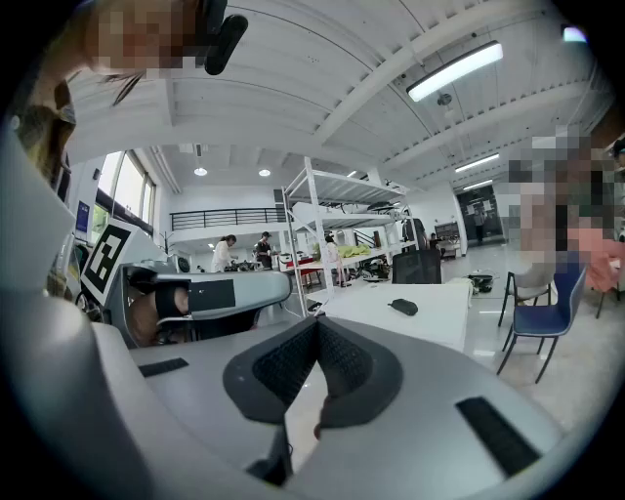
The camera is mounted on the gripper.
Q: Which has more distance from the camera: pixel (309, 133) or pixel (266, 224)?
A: Pixel (266, 224).
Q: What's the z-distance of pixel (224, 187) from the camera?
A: Around 6.61 metres.
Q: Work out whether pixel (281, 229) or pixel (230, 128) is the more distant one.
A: Pixel (281, 229).
